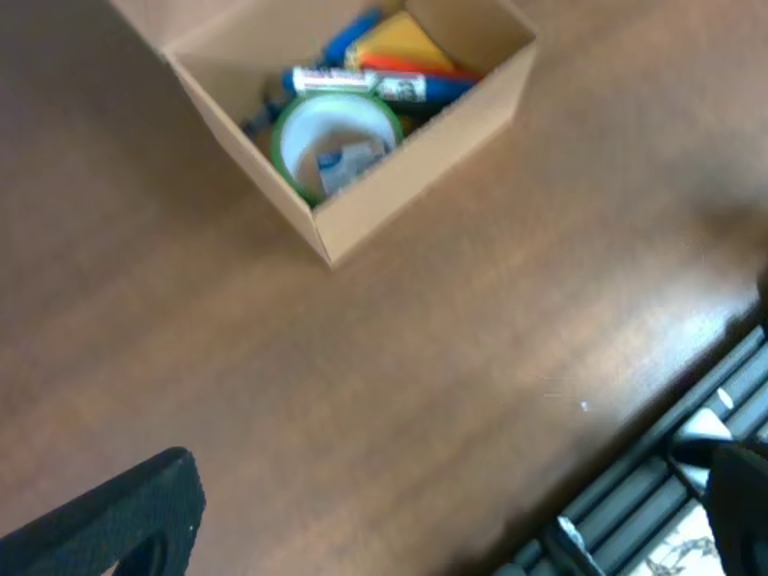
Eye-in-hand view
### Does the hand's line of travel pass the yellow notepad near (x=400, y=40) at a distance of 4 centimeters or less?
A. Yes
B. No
B

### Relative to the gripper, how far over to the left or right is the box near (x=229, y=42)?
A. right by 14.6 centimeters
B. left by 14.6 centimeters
B

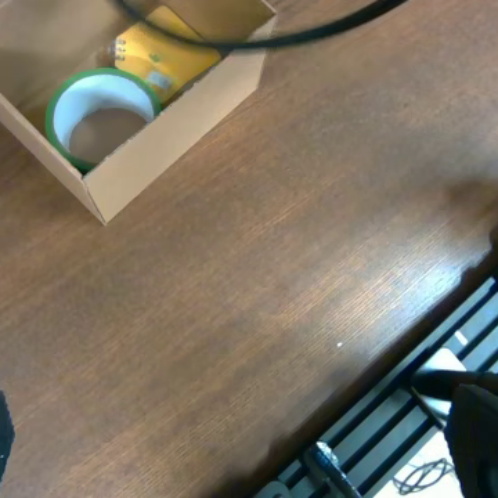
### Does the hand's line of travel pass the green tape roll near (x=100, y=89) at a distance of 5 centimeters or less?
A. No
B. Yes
A

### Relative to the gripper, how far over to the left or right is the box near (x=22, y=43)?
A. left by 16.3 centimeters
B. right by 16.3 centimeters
A

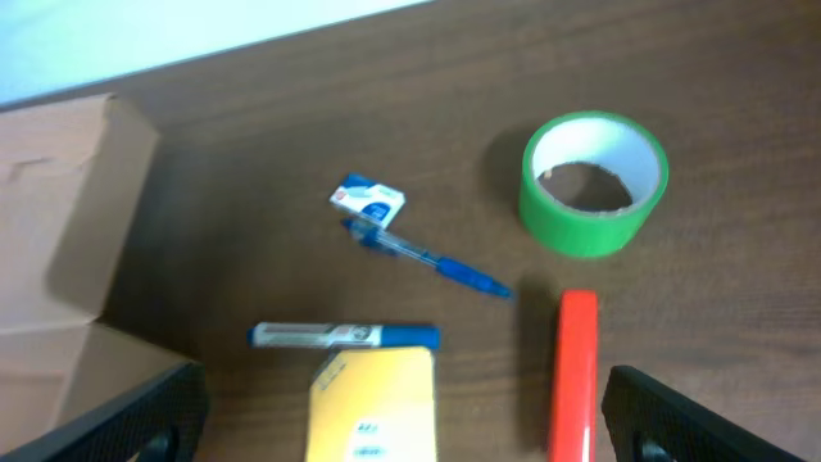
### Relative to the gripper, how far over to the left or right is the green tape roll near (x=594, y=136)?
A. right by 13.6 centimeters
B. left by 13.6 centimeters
A

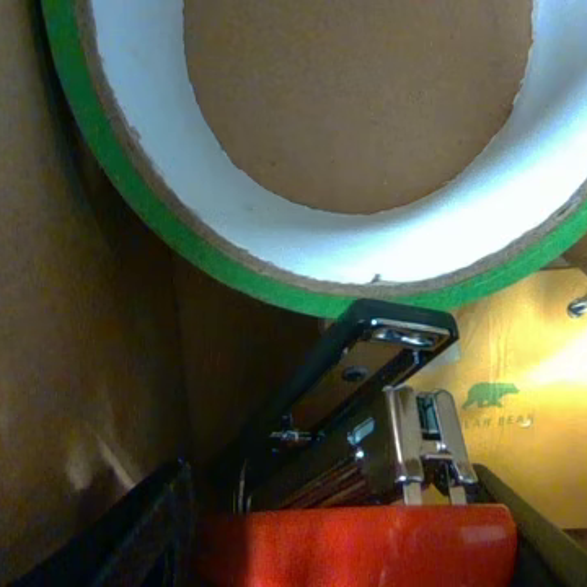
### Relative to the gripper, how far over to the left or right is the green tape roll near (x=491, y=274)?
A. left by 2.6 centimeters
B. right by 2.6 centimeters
B

